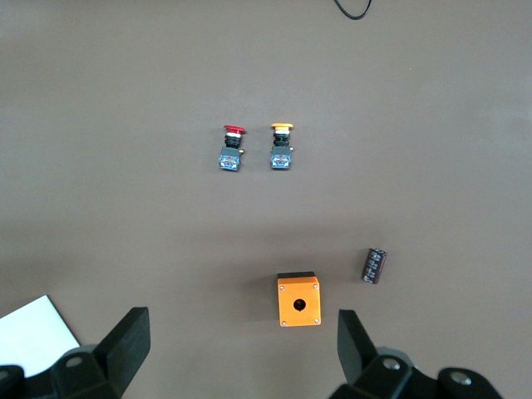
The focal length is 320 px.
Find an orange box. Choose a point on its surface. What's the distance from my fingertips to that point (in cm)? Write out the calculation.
Where the fingertips would meet: pixel (247, 317), depth ≈ 16.4 cm
Orange box: pixel (298, 288), depth ≈ 56.4 cm
Forward = object depth - fingertip depth = 56.4 - 16.4 = 40.0 cm
Right of the fingertips ≈ 6.3 cm
Down from the fingertips ≈ 9.5 cm
Total distance = √(forward² + right² + down²) = √(40.0² + 6.3² + 9.5²) = 41.6 cm
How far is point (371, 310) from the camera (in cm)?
62.9
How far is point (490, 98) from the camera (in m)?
0.586
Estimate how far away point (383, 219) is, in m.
0.610
